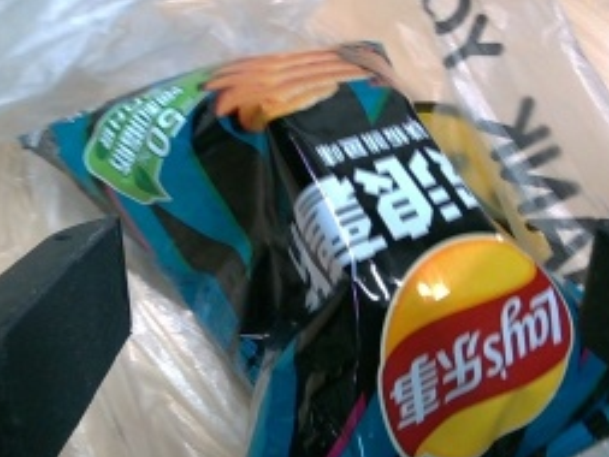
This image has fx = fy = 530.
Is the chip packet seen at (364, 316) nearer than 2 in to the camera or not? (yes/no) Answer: no
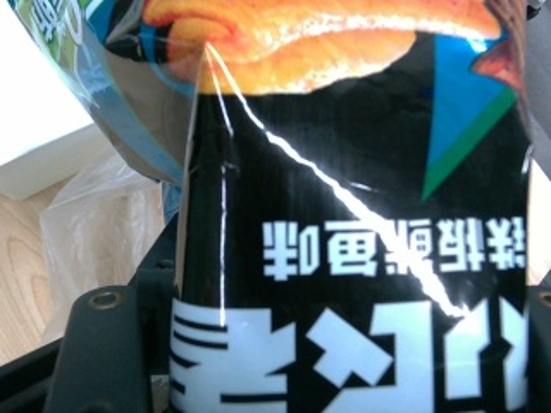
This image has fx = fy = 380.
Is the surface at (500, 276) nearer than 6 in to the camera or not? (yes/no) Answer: yes
